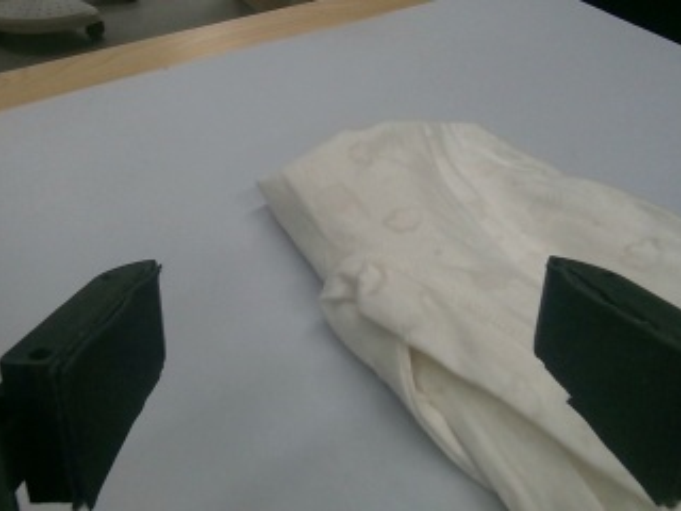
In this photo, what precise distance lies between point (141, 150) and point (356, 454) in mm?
210

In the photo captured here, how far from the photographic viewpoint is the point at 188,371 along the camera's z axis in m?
0.18

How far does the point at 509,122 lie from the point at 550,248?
122 mm

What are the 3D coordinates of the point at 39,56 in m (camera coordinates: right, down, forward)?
(-0.993, -0.658, 1.428)

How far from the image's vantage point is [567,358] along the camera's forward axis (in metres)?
0.09

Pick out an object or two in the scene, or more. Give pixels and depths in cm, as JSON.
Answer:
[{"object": "cloth", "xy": [490, 288], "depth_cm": 18.0}]

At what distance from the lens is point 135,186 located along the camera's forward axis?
0.809ft

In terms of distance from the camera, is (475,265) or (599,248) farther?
(599,248)

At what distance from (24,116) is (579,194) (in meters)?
0.33

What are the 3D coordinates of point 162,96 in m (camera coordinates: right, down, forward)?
(-0.122, -0.109, 0.305)

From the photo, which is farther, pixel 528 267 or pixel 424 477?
pixel 528 267

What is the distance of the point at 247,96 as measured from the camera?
0.31m

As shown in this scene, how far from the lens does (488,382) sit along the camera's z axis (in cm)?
16.0

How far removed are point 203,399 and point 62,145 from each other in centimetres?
19.1

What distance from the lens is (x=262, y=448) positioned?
166 millimetres

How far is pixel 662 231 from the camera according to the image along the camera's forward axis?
0.653 feet

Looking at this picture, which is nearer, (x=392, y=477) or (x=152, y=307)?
(x=152, y=307)

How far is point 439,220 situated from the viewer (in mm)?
207
